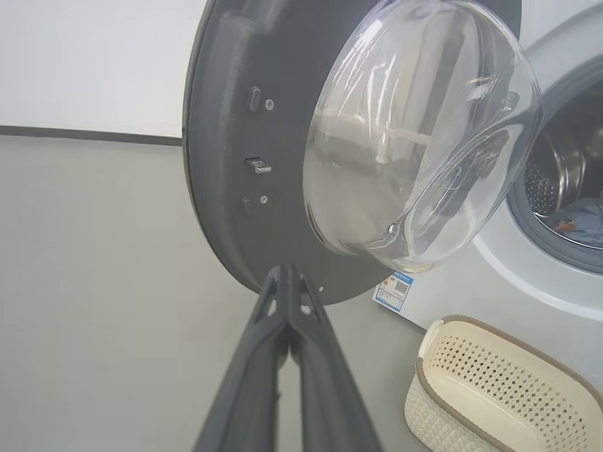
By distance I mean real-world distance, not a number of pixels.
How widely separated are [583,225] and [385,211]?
0.547m

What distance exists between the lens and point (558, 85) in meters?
0.419

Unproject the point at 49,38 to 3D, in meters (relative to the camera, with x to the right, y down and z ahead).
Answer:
(-0.940, -0.700, 1.063)

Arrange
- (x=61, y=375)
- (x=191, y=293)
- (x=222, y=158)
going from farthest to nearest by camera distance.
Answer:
(x=191, y=293), (x=61, y=375), (x=222, y=158)

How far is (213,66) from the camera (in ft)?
0.628

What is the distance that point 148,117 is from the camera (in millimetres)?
1278

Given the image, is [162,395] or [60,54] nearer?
[162,395]

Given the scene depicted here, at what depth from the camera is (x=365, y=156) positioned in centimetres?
25.0

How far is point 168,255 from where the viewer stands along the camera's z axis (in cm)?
79.7

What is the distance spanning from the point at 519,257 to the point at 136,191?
1.093 metres

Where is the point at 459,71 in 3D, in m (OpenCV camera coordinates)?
(0.129, -0.126, 0.244)

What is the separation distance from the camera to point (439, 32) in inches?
9.12

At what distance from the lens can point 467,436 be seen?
1.340ft

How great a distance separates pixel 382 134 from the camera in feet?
0.794

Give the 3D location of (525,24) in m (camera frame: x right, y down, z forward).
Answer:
(0.309, -0.278, 0.401)

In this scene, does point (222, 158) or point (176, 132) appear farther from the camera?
point (176, 132)

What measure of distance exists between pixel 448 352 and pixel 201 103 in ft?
2.070

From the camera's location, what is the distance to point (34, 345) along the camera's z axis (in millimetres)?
533

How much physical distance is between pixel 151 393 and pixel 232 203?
1.465 feet

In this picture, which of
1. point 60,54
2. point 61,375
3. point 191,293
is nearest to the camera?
point 61,375

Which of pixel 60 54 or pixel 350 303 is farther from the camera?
pixel 60 54

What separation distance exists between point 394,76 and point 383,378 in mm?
556

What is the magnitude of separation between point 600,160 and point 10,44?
1869 mm
